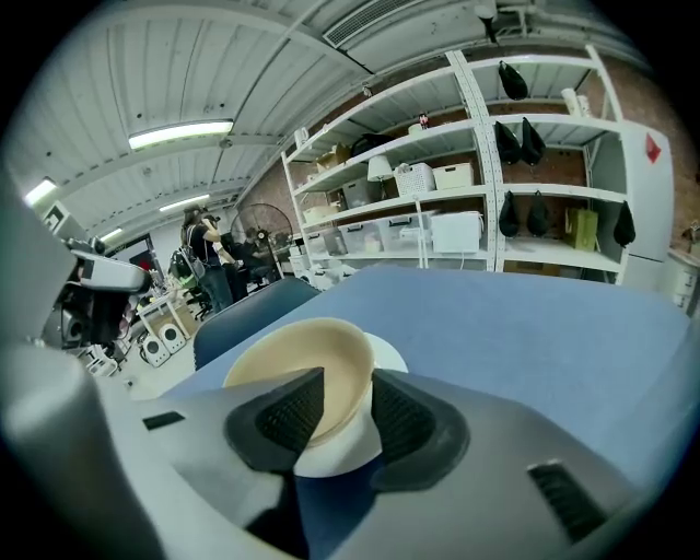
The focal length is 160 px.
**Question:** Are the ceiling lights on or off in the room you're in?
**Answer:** They are on

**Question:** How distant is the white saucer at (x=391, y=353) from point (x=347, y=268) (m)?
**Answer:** 1.5

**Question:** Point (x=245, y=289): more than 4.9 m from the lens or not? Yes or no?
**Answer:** no

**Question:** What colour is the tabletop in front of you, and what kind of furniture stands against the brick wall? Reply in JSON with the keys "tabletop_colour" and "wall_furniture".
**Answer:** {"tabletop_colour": "blue", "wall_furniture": "white shelves"}

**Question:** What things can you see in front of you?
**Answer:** I can see a bowl in my gripper, a white saucer, a blue table, a chair, white shelves holding boxes, a lamp and dark hanging items, a fan, and people in the background.

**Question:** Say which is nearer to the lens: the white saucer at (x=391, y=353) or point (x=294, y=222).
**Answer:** white saucer at (x=391, y=353)

